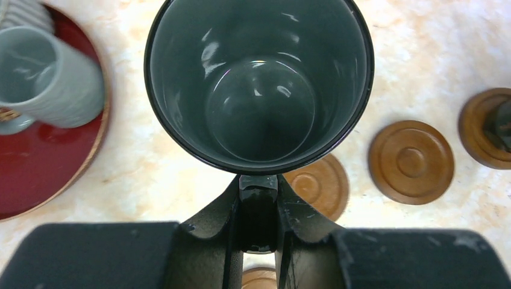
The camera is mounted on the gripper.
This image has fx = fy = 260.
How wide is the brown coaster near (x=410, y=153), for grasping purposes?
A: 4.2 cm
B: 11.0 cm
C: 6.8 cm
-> B
